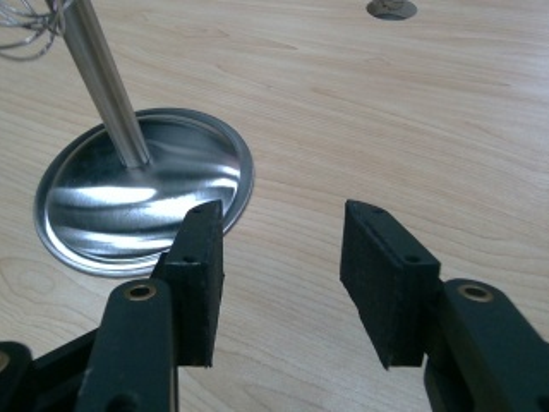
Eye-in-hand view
The point at (304, 24) — depth? -> 36.9cm
In this picture, how far from the camera is the point at (18, 134)? -> 28.1cm
Quick sanity check: the point at (180, 52) more than 22cm out from the camera? Return a boolean. -> true
Please report the distance between the lens and the point at (328, 232). -> 22.0cm
Give me the range from the camera to the point at (422, 327). -> 7.6cm
Give the depth of the point at (23, 272) relative to the camera. -> 20.7cm
